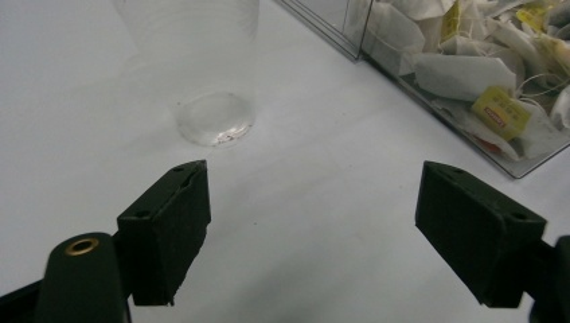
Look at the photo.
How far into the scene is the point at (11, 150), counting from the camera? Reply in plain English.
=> From where the picture was taken, the point at (11, 150) is about 0.17m away.
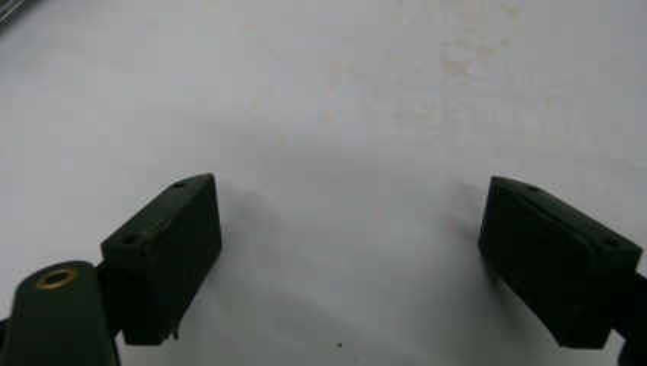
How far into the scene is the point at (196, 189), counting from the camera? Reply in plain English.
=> From where the picture was taken, the point at (196, 189) is about 0.08m away.
